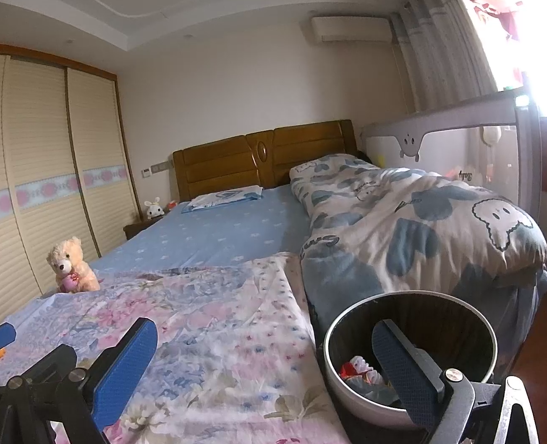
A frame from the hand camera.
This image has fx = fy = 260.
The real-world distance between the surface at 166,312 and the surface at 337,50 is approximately 108 inches.
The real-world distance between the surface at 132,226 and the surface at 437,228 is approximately 101 inches.
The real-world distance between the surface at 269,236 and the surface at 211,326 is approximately 27 inches.
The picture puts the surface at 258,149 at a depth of 95 inches.
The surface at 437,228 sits 17 inches from the camera.
